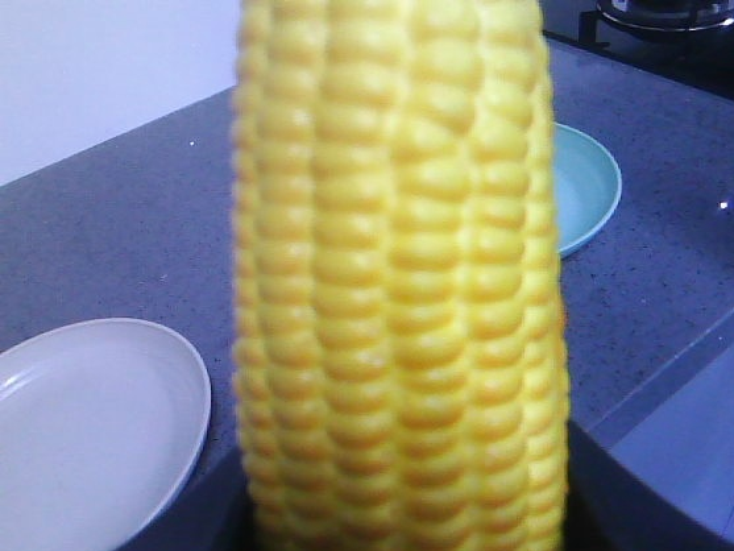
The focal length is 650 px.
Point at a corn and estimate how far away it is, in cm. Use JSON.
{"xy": [402, 376], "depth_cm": 7.6}
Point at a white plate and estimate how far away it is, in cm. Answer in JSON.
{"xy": [107, 398], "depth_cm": 44.4}
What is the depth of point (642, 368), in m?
0.419
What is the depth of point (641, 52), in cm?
71.0
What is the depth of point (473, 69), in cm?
7.3
